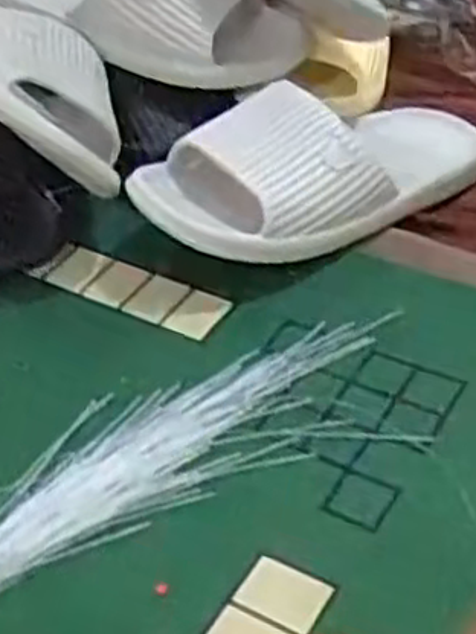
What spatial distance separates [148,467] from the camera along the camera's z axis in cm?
54.2

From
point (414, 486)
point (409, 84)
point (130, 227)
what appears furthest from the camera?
point (409, 84)

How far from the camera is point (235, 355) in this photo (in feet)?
2.05

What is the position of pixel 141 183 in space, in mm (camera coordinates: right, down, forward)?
(-61, -85, 653)

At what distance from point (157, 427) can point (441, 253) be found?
23.6cm

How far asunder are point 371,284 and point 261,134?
0.12 meters

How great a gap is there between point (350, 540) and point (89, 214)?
317 millimetres

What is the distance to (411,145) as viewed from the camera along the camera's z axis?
0.77 m

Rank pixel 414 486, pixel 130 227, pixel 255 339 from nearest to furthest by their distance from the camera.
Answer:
pixel 414 486 < pixel 255 339 < pixel 130 227

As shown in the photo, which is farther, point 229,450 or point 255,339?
point 255,339

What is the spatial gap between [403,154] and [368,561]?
36.8 cm

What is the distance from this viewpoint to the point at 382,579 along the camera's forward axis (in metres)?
0.49

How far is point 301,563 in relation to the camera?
0.50 metres

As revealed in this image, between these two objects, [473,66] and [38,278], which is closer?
[38,278]

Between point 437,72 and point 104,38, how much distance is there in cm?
33.2

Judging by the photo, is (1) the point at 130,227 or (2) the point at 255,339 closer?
(2) the point at 255,339

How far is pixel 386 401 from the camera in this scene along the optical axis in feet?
1.87

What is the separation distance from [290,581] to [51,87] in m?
0.35

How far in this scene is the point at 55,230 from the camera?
2.342ft

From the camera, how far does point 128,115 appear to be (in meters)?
0.72

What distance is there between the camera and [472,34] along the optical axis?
934 mm

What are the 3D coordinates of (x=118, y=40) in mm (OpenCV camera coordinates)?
(-84, -194, 717)

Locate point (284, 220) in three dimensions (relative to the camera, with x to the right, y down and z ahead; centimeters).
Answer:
(2.9, -6.1, 64.1)
